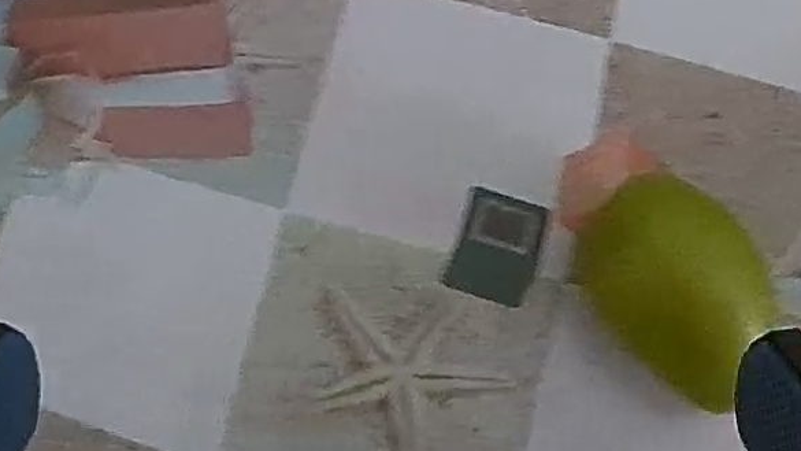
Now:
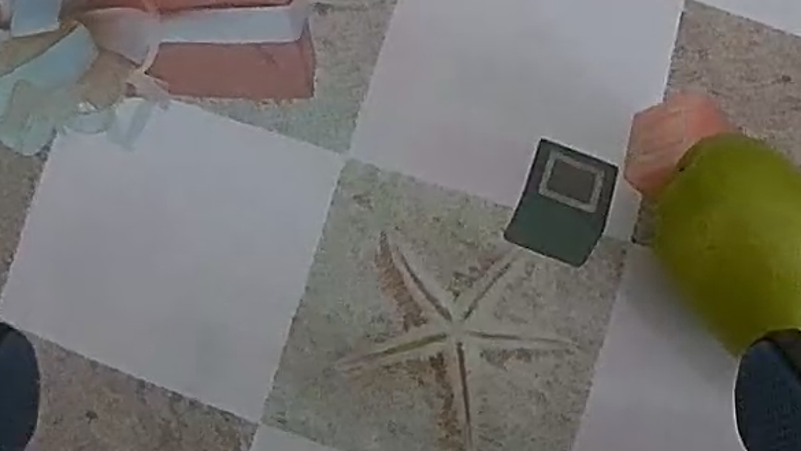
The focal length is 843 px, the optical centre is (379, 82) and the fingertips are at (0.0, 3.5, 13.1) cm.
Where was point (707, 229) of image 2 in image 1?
[631, 266]
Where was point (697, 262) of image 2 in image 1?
[625, 298]
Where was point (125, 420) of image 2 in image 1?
out of view
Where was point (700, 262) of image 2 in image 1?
[627, 298]
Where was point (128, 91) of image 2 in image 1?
[76, 154]
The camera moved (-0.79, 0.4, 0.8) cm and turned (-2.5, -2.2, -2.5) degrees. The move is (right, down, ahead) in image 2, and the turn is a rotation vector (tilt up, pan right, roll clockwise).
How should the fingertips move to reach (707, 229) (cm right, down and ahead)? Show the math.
Same point in image 1: (631, 266)
Lens distortion: too large to triangulate
Depth by eye ≈ 15.3 cm
Right of the camera ≈ 6.4 cm
Down from the camera ≈ 2.8 cm
Offset = (right, down, depth) - fingertips = (6.4, 2.8, 15.3) - (0.0, 3.5, 13.1) = (6.4, -0.7, 2.2) cm
Between the fingers? no
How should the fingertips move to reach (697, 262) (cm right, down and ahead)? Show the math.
Same point in image 1: (625, 298)
Lens distortion: too large to triangulate
Depth by eye ≈ 15.5 cm
Right of the camera ≈ 6.3 cm
Down from the camera ≈ 3.5 cm
Offset = (right, down, depth) - fingertips = (6.3, 3.5, 15.5) - (0.0, 3.5, 13.1) = (6.3, 0.0, 2.4) cm
Between the fingers? no
